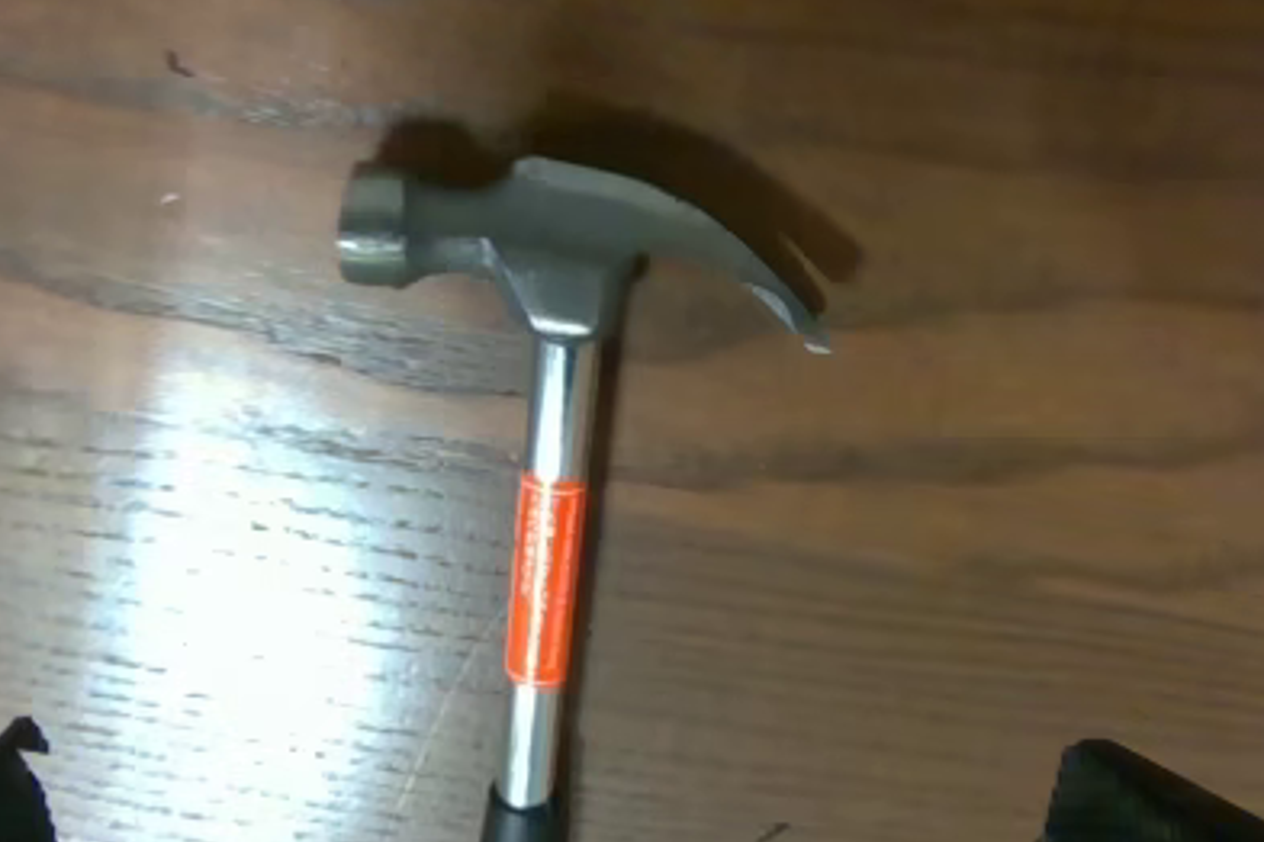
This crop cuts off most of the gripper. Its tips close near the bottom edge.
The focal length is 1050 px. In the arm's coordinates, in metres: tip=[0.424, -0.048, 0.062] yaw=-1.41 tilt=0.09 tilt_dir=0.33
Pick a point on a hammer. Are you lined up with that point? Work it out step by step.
Hammer: at (551, 229)
Spot straight below the gripper: (545, 545)
Offset right in the image ~ 0.000 m
Offset up in the image ~ 0.047 m
Image right, in the arm's axes = (cos(yaw), sin(yaw)) = (cos(-1.41), sin(-1.41)) = (0.160, -0.987)
Image up, in the arm's axes = (-sin(yaw), cos(yaw)) = (0.987, 0.160)
Move = offset right * image right + offset up * image up = 0.000 * (0.160, -0.987) + 0.047 * (0.987, 0.160) = (0.046, 0.008) m
New position = tip + move = (0.424, -0.048) + (0.046, 0.008) = (0.470, -0.040) m
Distance to move = sqrt(0.046**2 + 0.008**2) = 0.047 m
Lined up (within 0.02 m)? 0.047 >= 0.02, so no
